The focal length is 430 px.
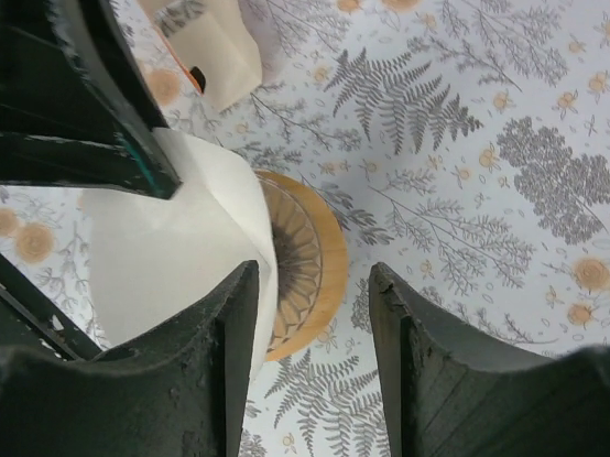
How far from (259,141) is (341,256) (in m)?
0.20

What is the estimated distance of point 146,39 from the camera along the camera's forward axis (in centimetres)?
45.1

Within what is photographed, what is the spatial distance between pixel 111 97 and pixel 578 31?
450 millimetres

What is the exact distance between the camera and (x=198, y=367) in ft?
0.25

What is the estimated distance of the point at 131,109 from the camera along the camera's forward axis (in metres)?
0.17

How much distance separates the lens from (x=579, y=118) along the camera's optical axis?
40.2 centimetres

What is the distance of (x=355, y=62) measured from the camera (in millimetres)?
428

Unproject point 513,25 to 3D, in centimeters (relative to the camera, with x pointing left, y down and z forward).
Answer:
(-20.8, -20.2, 41.7)

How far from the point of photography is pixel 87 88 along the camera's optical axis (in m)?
0.15

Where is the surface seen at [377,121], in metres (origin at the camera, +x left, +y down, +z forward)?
(-0.071, -0.105, 0.420)

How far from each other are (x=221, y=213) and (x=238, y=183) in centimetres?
2.2

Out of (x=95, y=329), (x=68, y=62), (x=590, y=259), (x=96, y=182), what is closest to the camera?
(x=68, y=62)

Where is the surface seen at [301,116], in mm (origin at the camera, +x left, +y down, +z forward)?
(4, -112, 427)

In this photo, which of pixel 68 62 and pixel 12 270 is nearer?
pixel 68 62

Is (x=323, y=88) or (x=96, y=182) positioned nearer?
(x=96, y=182)

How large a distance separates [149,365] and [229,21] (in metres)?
0.41

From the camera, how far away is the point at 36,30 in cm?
13.4

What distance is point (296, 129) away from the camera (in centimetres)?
42.6

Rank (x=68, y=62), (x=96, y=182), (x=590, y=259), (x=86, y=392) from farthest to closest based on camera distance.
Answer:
(x=590, y=259) > (x=96, y=182) > (x=68, y=62) > (x=86, y=392)

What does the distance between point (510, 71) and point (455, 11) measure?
0.269 ft

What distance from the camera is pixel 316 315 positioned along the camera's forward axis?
258 millimetres

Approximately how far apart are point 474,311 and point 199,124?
0.32 m
